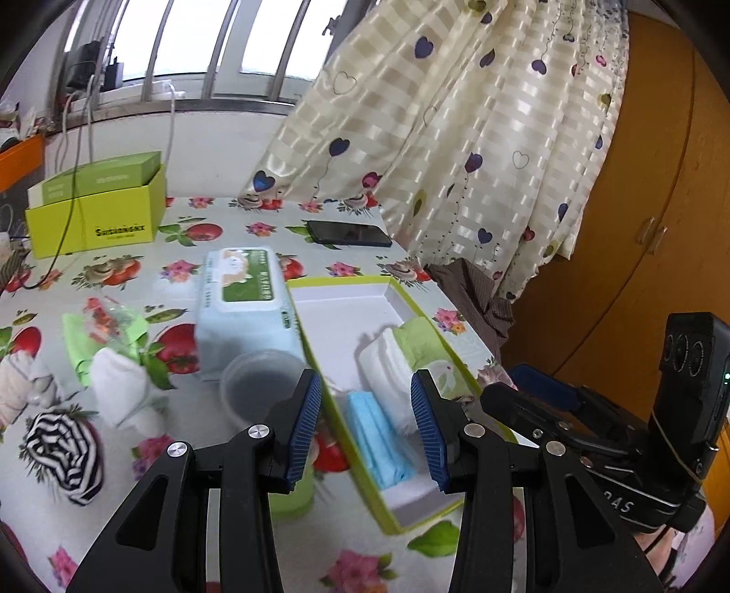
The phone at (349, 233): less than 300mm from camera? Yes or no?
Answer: No
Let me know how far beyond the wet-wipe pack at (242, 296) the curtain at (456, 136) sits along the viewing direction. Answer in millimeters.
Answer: 298mm
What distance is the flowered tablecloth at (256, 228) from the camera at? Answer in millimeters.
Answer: 466mm
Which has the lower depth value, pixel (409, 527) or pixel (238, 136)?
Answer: Pixel (409, 527)
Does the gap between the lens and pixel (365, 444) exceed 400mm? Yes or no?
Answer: No
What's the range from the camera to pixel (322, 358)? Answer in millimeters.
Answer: 287mm
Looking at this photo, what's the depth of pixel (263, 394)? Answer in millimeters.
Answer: 183mm
